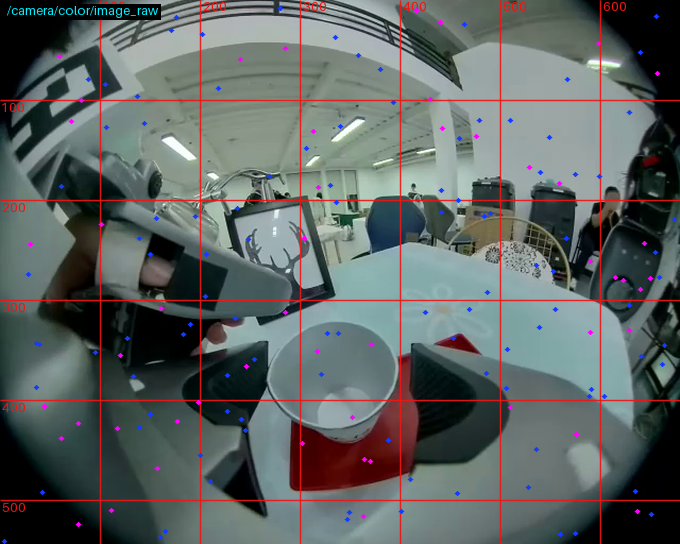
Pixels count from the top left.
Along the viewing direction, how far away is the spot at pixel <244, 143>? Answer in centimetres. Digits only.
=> 280
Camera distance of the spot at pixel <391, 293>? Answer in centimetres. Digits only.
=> 29
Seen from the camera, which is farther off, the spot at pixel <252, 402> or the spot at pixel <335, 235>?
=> spot at pixel <335, 235>
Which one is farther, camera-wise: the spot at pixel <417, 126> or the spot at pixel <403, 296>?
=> spot at pixel <417, 126>
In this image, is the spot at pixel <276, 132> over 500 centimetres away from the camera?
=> no
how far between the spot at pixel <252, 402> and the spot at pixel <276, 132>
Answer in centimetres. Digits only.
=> 409
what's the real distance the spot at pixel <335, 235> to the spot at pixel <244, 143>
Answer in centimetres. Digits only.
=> 323
